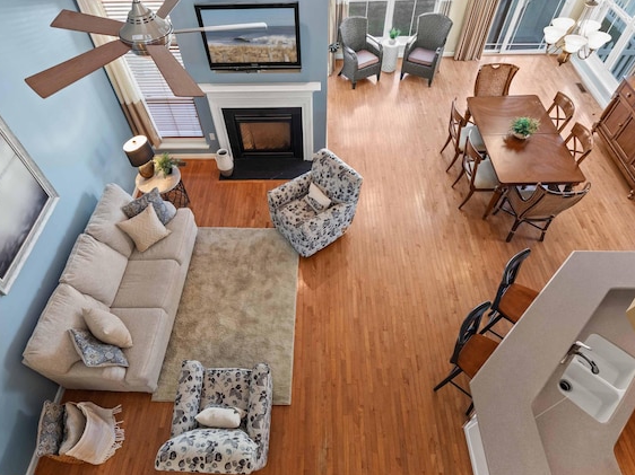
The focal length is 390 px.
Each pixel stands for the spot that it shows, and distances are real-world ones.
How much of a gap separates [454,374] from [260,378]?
5.36 feet

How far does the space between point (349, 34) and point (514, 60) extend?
3.22 meters

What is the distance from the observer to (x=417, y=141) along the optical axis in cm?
591

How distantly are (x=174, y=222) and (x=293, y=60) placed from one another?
7.46 ft

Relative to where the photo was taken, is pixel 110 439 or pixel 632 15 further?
pixel 632 15

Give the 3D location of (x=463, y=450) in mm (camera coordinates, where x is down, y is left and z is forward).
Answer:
(1796, -1229, 3357)

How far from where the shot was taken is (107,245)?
4.01 m

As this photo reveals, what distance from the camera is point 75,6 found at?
3.98 m

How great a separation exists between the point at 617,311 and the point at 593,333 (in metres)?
0.30

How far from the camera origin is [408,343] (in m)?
3.95

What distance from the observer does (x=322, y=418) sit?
11.6 ft

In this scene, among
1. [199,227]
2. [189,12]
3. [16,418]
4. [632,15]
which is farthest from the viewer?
[632,15]

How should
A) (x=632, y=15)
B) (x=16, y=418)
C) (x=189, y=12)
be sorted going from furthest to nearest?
1. (x=632, y=15)
2. (x=189, y=12)
3. (x=16, y=418)

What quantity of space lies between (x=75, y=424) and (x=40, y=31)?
138 inches

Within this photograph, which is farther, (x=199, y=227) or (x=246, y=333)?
(x=199, y=227)

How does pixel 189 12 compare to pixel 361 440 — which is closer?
pixel 361 440

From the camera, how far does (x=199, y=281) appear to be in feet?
14.4

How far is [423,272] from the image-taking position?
446 cm

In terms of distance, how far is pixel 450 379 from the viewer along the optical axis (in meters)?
3.42

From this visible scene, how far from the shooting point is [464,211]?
198 inches

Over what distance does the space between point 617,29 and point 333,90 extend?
14.9 ft

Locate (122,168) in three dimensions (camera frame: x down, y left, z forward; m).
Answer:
(-0.90, 2.56, 5.10)

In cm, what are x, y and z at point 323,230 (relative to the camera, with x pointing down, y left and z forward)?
(-8, -7, 432)
